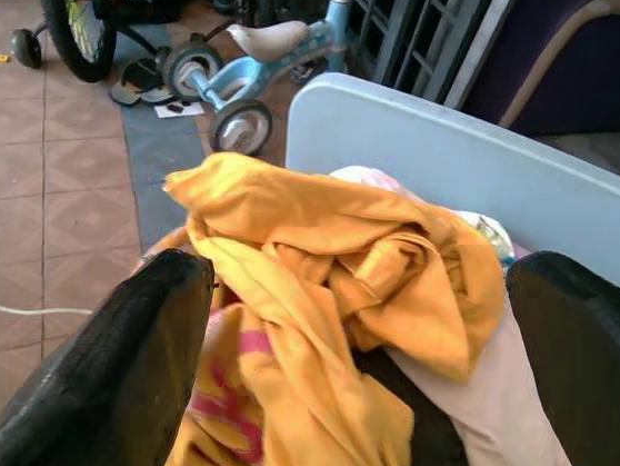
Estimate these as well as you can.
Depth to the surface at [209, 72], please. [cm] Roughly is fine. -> 128cm
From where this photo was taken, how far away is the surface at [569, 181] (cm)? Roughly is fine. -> 33cm
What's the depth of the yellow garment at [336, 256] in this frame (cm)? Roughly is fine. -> 23cm
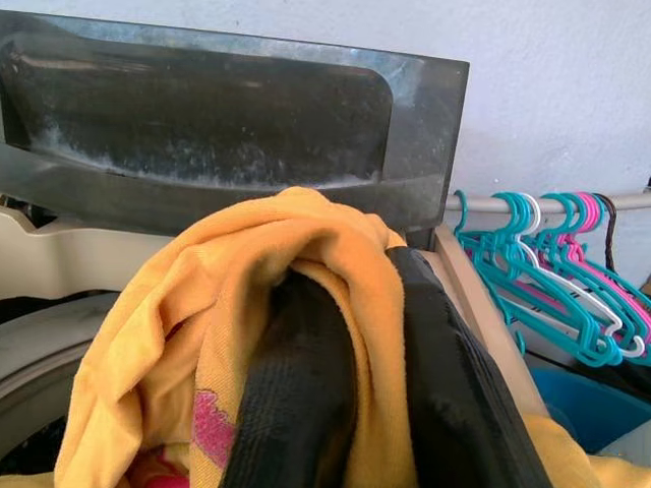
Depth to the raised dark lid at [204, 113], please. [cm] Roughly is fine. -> 35cm
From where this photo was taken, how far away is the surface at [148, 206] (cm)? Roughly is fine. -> 37cm
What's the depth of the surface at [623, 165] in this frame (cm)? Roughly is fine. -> 65cm
